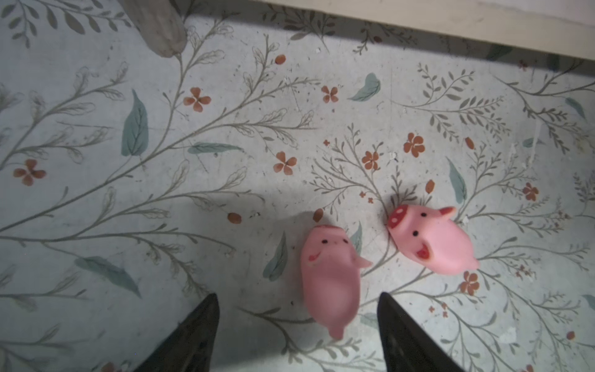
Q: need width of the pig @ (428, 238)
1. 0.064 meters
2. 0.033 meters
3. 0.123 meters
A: 2
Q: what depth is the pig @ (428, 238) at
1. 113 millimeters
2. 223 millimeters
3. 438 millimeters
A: 1
